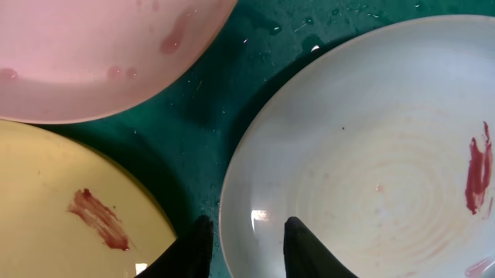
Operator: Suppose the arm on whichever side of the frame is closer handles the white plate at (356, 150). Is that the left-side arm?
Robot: no
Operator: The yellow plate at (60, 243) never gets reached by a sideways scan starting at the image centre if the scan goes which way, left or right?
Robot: right
